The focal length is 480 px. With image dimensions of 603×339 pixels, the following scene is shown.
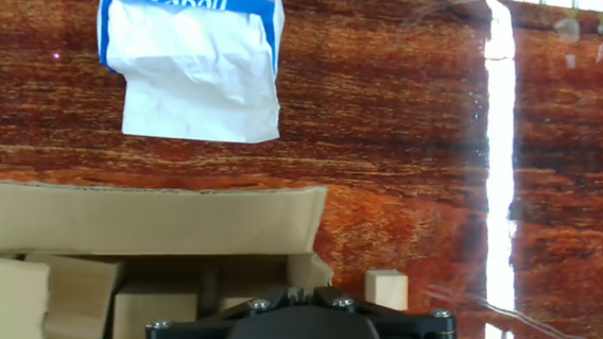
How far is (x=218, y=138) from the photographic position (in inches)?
17.17

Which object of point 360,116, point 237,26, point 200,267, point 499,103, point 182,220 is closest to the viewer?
point 182,220

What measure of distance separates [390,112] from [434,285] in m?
0.176

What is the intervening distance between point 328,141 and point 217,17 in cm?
15.1

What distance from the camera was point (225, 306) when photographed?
368mm

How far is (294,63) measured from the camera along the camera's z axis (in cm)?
45.4

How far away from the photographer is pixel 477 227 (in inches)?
19.09

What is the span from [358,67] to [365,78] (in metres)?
0.013

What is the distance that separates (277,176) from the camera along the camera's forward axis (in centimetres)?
44.7

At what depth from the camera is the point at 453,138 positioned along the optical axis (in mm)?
483

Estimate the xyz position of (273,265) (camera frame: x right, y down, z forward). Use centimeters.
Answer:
(-2.6, 8.7, 43.7)

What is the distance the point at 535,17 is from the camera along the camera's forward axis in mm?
507

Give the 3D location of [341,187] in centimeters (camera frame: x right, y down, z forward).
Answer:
(3.8, 1.7, 45.8)

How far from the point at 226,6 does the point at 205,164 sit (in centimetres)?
13.6

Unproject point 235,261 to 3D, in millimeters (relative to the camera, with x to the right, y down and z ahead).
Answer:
(-59, 83, 430)

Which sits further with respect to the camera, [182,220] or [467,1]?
[467,1]

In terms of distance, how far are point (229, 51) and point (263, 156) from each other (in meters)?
0.102

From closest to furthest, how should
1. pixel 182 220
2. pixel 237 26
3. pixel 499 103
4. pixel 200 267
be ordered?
pixel 182 220 < pixel 237 26 < pixel 200 267 < pixel 499 103

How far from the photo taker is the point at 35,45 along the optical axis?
0.410m

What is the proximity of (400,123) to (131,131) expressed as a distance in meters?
0.252

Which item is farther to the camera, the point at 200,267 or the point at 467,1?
the point at 467,1

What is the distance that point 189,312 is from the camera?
36.5 cm

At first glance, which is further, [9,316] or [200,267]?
[200,267]
